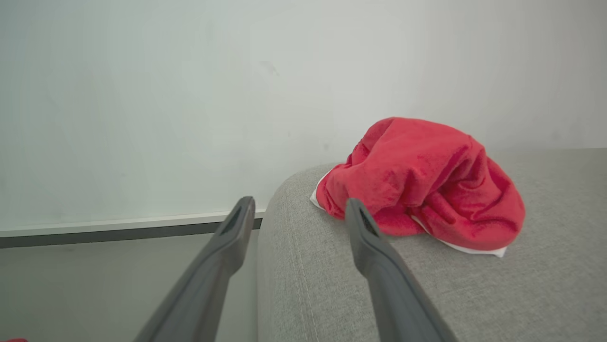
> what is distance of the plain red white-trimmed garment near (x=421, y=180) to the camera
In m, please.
That's 0.147 metres.
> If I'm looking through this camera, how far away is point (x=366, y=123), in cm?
The camera is 55.3 centimetres from point (x=366, y=123).
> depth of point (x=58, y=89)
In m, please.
0.406 metres, roughly.
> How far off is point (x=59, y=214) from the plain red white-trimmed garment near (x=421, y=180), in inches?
Best guess: 31.1 inches.
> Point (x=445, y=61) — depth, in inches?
It's about 19.4 inches away.
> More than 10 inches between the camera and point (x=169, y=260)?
Yes.
